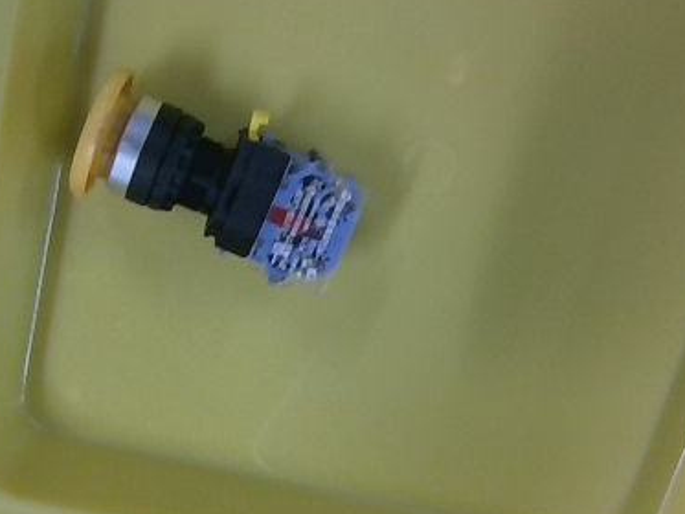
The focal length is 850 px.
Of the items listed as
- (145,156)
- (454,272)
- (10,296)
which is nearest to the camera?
(145,156)

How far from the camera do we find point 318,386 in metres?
0.27

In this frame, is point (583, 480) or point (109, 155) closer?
point (109, 155)

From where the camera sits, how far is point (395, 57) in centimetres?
25.3

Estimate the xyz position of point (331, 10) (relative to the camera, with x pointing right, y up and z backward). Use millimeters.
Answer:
(-3, 71, -249)

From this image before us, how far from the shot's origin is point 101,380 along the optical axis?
0.887 feet

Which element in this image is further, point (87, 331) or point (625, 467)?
point (625, 467)

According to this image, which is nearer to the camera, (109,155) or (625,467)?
(109,155)

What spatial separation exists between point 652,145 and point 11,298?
197 millimetres

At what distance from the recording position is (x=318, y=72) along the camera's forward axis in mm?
252

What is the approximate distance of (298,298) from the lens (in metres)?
0.27

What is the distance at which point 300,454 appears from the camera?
27.9cm

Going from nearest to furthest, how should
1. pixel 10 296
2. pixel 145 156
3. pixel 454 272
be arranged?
1. pixel 145 156
2. pixel 10 296
3. pixel 454 272

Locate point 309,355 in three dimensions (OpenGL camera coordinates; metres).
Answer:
(-0.011, -0.031, -0.272)

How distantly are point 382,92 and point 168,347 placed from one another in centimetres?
10.3

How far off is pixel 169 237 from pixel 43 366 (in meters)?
0.06

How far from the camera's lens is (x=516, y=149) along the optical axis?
0.26m

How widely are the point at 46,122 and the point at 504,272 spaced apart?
0.473 feet

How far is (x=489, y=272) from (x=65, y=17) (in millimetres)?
145

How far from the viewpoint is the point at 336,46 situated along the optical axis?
251 mm

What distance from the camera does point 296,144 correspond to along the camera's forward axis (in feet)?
0.84

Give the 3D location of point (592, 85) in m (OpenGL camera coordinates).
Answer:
(0.073, 0.050, -0.259)

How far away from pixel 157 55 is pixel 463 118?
92 millimetres
